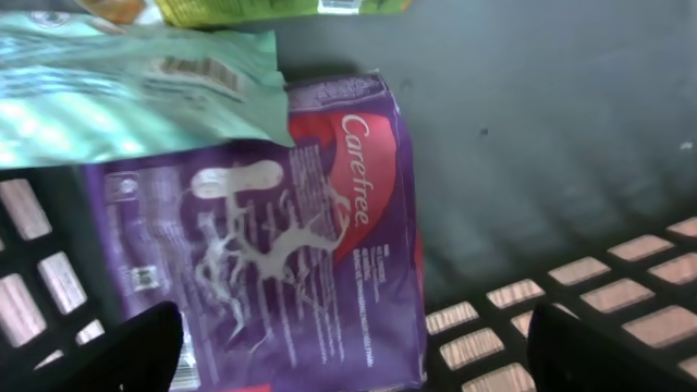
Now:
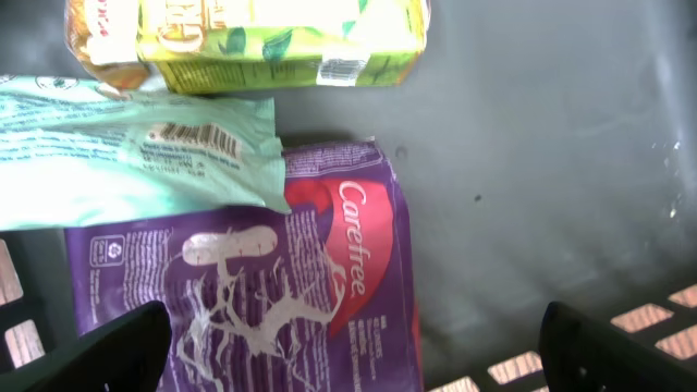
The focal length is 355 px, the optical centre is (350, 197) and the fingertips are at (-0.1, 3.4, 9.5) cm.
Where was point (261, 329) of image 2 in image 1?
[271, 256]
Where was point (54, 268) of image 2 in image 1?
[75, 202]
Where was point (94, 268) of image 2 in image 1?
[111, 203]
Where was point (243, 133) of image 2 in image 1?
[244, 67]
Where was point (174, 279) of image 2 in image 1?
[187, 211]
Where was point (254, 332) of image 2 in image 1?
[264, 259]
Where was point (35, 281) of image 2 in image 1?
[59, 217]
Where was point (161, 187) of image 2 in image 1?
[165, 123]
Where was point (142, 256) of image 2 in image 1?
[154, 191]
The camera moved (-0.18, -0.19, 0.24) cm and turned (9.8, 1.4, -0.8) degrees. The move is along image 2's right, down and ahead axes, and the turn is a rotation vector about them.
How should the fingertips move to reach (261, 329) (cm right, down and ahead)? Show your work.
In image 1: (271, 256)
Lens distortion: small
With the camera's turn undone = (271, 256) rotated by (-9.8, -1.4, 0.8) degrees = (257, 320)
Disparity in y = 320 - 329 = -9 px, too small to triangulate
Estimated depth ≈ 11.1 cm
Right of the camera = (x - centre x) × depth / focal length = (261 - 350) × 11.1 / 355 = -2.8 cm
Down from the camera = (y - centre y) × depth / focal length = (329 - 197) × 11.1 / 355 = 4.1 cm
Offset = (right, down, depth) - fingertips = (-2.8, 4.1, 11.1) - (-0.1, 3.4, 9.5) = (-2.7, 0.7, 1.6) cm
Between the fingers? maybe
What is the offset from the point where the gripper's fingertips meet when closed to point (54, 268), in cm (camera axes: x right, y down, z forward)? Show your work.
In image 1: (75, 202)
Lens distortion: small
With the camera's turn undone = (75, 202) rotated by (-9.8, -1.4, 0.8) degrees = (56, 260)
Disparity in y = 260 - 268 = -8 px, too small to triangulate
Estimated depth ≈ 15.8 cm
Right of the camera = (x - centre x) × depth / focal length = (54 - 350) × 15.8 / 355 = -13.2 cm
Down from the camera = (y - centre y) × depth / focal length = (268 - 197) × 15.8 / 355 = 3.2 cm
Offset = (right, down, depth) - fingertips = (-13.2, 3.2, 15.8) - (-0.1, 3.4, 9.5) = (-13.1, -0.2, 6.3) cm
Between the fingers? no
